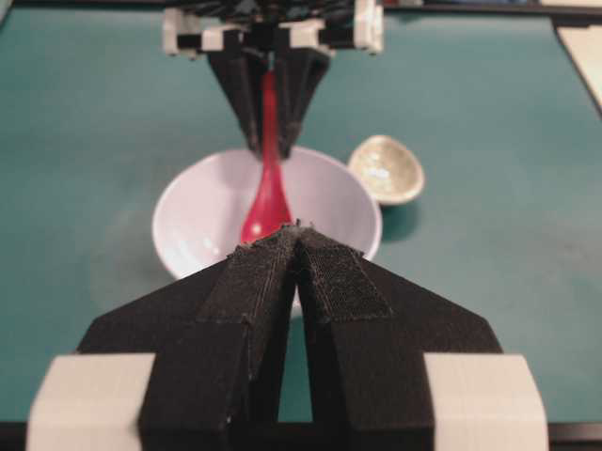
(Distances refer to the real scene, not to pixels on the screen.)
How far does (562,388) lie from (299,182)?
21.0cm

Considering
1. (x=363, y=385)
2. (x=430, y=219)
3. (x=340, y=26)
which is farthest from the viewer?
(x=430, y=219)

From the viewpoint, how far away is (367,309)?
2.76 inches

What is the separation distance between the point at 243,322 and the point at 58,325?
343 mm

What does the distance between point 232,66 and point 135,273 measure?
0.562 ft

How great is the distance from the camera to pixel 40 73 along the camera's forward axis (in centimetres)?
55.9

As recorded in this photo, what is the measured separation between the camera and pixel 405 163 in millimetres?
459

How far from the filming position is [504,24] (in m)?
0.648

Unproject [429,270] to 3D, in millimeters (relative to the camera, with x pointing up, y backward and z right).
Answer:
(-34, -415, 96)

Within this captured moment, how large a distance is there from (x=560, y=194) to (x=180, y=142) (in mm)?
309

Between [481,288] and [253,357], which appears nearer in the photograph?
[253,357]

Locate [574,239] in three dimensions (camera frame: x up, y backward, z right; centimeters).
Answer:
(-1.3, -44.2, 21.0)

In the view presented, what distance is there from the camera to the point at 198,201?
393mm

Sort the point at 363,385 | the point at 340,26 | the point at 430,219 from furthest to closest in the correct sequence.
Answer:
the point at 430,219 → the point at 340,26 → the point at 363,385

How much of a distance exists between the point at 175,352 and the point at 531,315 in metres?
0.378

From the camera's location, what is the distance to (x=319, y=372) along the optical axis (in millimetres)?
74

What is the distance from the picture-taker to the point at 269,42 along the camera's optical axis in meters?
0.312

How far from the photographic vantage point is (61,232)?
1.399 ft

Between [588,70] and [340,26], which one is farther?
[588,70]

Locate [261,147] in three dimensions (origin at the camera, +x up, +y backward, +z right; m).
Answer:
(0.040, -0.324, -0.015)

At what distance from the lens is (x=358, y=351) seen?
6.1cm

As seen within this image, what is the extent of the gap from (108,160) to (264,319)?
43.2cm

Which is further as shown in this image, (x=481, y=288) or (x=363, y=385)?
(x=481, y=288)
